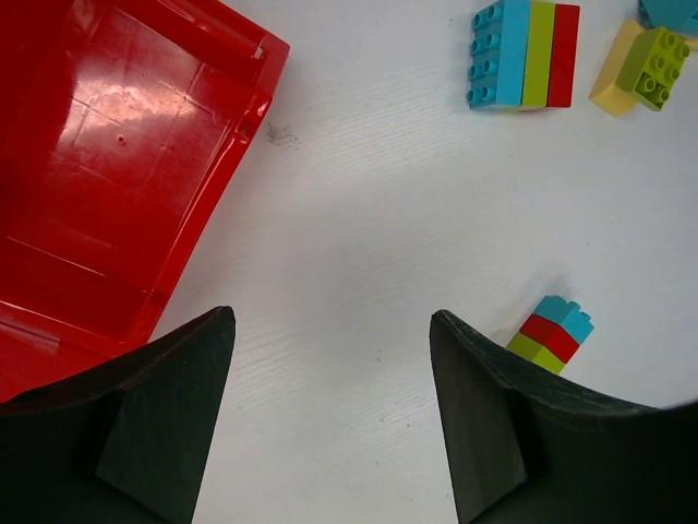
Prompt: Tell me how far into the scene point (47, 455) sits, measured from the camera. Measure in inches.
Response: about 2 inches

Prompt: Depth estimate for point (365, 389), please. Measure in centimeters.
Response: about 33 centimeters

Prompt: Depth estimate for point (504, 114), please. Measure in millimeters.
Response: about 309 millimeters

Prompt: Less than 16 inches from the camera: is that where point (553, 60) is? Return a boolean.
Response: true

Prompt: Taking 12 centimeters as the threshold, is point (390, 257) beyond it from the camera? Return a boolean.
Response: true

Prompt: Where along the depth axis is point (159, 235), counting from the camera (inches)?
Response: about 10 inches

